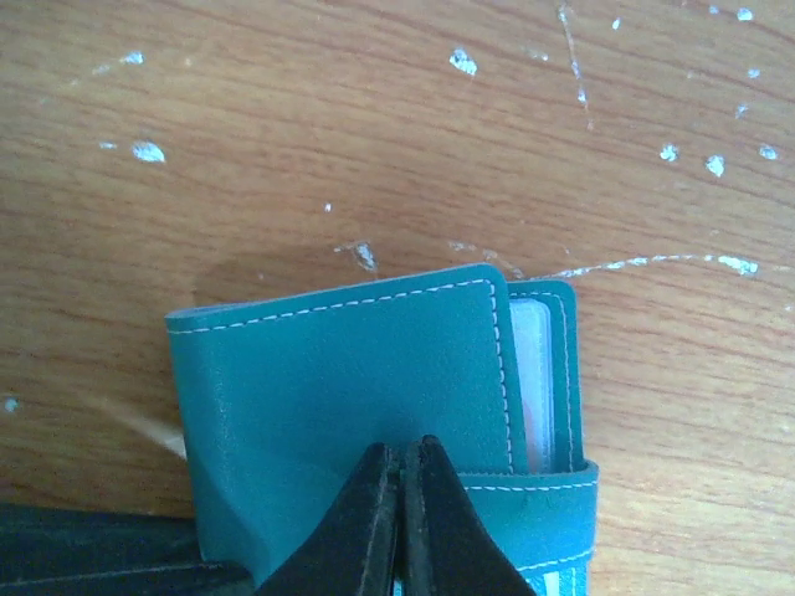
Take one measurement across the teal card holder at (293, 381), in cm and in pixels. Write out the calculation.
Physical span ≈ 7.6 cm
Opposite edges: (190, 474), (580, 422)
Span in pixels = √((580 - 190)² + (474 - 422)²) = 393 px
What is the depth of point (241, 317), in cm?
8.3
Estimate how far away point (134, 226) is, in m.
0.092
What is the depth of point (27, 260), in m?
0.090
